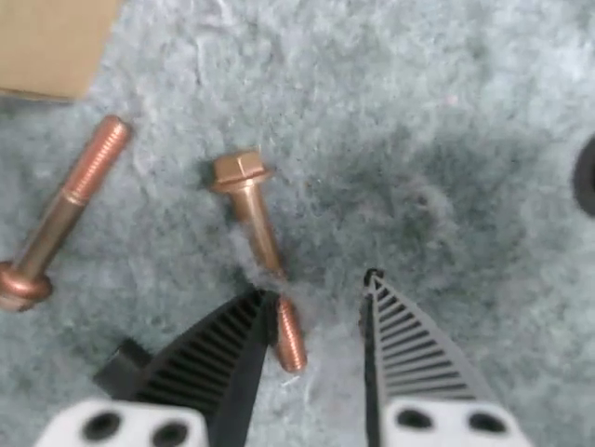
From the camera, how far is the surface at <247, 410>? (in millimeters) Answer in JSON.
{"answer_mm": 103}
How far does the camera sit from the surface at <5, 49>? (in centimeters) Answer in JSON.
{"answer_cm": 9.6}
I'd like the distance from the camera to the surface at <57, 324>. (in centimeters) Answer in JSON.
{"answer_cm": 15.2}
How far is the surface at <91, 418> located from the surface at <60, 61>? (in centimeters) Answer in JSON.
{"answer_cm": 9.5}
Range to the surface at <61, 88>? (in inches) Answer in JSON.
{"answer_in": 4.8}
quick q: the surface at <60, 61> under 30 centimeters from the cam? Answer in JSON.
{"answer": true}
